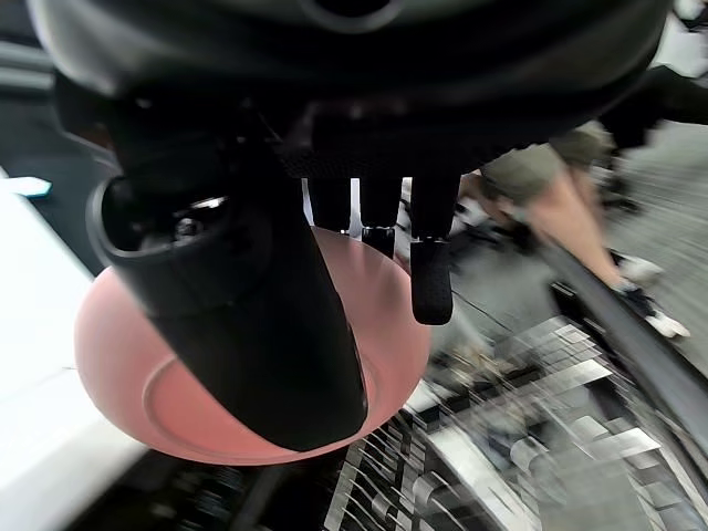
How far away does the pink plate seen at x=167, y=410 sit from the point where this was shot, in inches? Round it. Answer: 6 inches
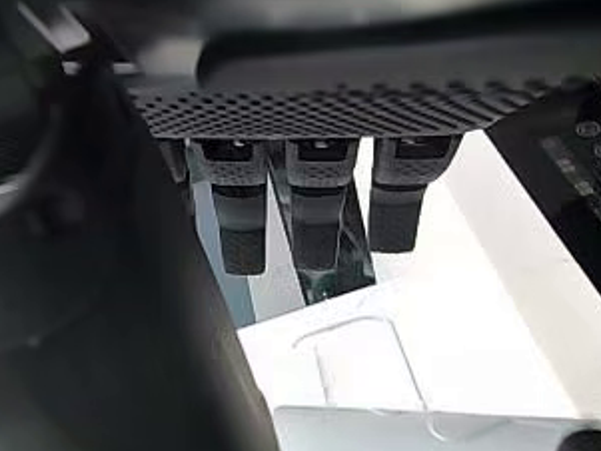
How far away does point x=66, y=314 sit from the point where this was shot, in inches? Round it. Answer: 2 inches
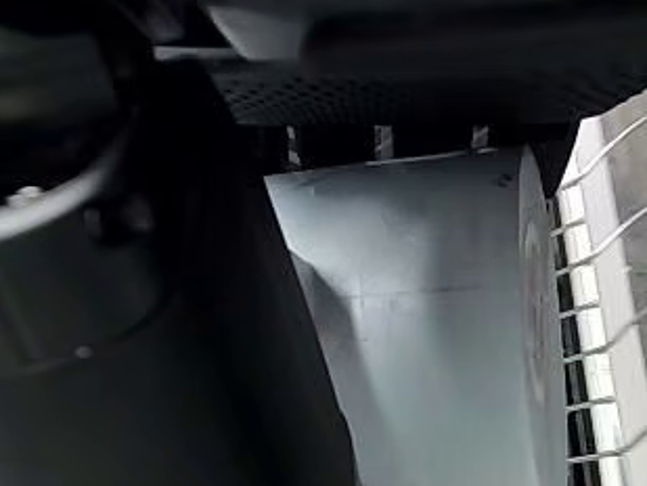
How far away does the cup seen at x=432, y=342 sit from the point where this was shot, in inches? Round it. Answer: 4 inches
